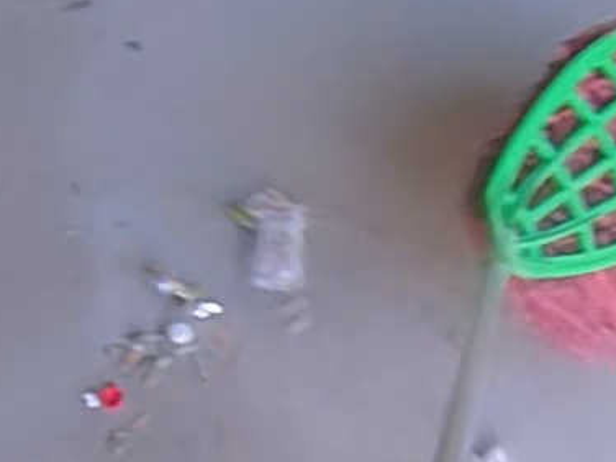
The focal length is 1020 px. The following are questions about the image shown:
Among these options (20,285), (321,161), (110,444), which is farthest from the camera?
(321,161)

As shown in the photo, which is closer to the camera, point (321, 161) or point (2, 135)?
point (2, 135)

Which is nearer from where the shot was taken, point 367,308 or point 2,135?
point 367,308

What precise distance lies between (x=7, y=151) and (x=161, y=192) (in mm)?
287

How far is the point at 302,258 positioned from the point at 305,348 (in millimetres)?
160

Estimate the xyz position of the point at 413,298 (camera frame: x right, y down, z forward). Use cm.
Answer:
(16.7, 10.7, 161.6)

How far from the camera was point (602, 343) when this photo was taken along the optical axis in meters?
1.333

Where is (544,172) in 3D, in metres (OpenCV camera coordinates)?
(0.303, -0.075, 1.301)

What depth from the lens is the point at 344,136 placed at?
2.070 m

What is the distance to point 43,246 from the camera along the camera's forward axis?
1726 mm

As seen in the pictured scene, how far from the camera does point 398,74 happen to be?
7.103 feet

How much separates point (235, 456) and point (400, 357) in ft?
0.942

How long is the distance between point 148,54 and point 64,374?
728mm

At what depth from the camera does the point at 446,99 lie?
208.9 cm

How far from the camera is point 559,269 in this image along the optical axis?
1291 millimetres

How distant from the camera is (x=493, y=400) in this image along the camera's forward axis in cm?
153.7

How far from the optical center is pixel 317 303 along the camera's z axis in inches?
64.78

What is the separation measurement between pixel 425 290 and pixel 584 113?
409 millimetres

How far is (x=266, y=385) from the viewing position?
5.156 ft

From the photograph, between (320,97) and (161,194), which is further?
(320,97)

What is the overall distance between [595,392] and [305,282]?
48.1cm

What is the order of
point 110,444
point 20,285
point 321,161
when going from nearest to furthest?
point 110,444, point 20,285, point 321,161

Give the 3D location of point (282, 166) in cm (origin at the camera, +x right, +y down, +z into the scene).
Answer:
(-5.0, -12.9, 202.6)
